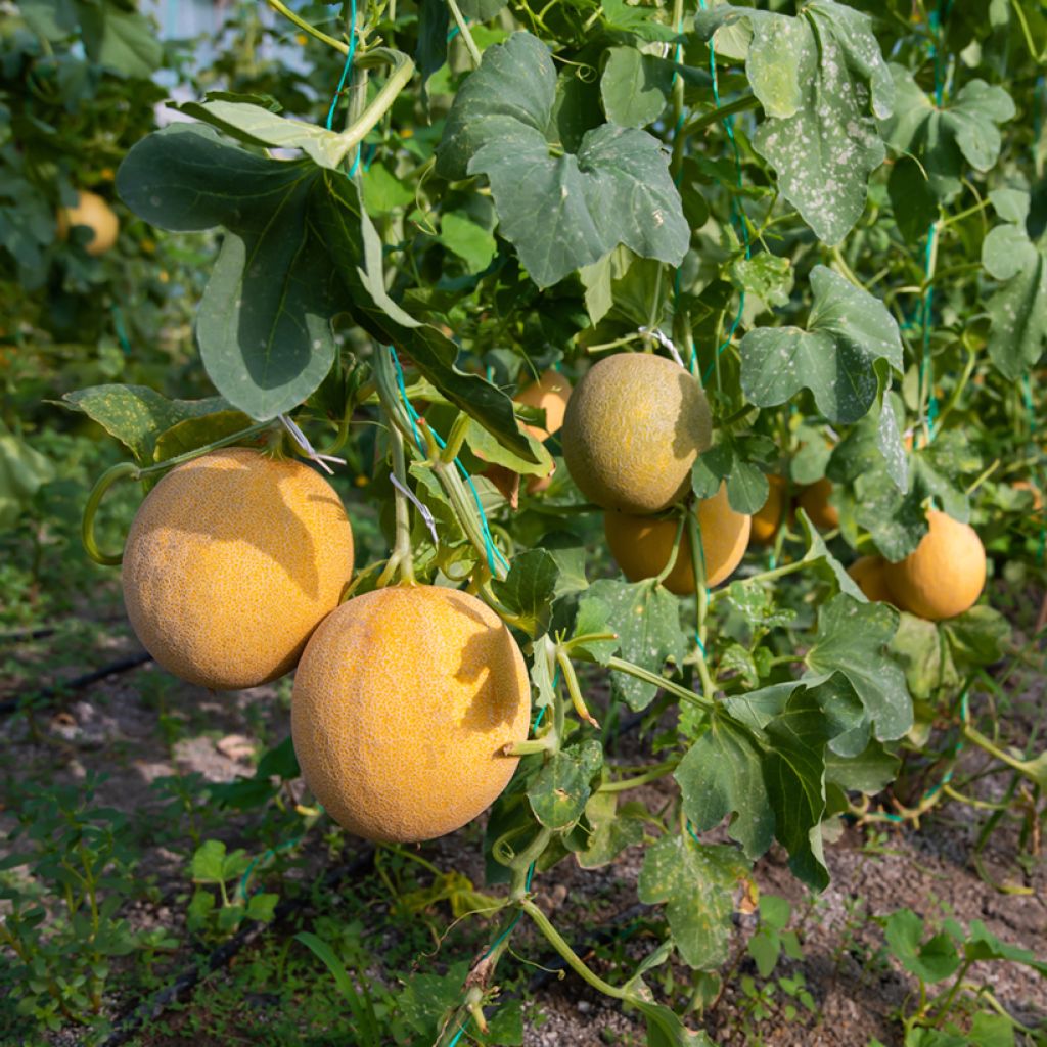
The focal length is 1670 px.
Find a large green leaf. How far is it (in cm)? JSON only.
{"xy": [287, 274], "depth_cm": 97.3}
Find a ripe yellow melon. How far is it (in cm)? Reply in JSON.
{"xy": [408, 711], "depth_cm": 97.7}
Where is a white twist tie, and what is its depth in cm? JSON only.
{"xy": [418, 507], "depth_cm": 107.6}
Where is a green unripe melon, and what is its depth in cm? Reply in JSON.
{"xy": [636, 433], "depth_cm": 127.7}
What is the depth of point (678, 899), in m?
1.311
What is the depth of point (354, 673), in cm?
97.8
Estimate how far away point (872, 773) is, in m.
1.442
